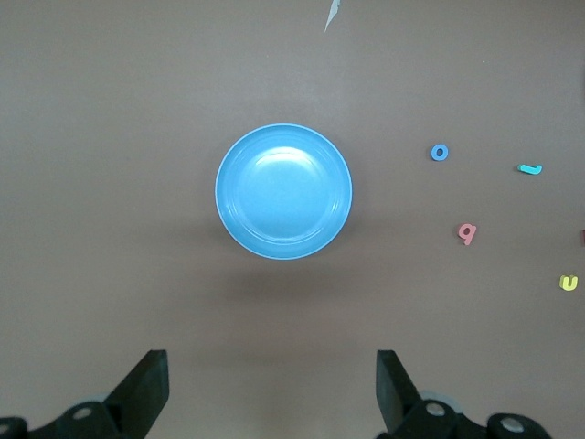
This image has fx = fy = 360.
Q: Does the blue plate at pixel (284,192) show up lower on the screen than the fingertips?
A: No.
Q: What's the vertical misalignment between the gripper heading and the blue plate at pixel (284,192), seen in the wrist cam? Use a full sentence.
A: Measured in the wrist cam image, the blue plate at pixel (284,192)'s vertical distance from the end effector's aim line is 76mm up.
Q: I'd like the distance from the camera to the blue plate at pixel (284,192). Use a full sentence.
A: The camera is separated from the blue plate at pixel (284,192) by 528mm.
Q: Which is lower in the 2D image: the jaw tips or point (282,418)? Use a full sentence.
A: In the 2D image, point (282,418) appears lower than the jaw tips.
